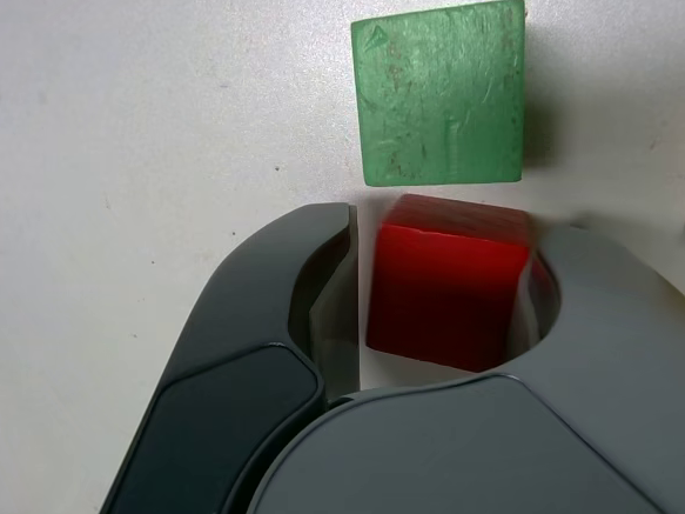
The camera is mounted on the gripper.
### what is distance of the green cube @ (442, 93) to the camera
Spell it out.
Eleven centimetres

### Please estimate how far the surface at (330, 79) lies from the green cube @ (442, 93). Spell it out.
Five centimetres

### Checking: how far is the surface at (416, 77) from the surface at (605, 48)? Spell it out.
Six centimetres

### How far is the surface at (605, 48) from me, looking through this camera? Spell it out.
Twelve centimetres

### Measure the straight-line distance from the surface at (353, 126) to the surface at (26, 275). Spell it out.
Eighteen centimetres

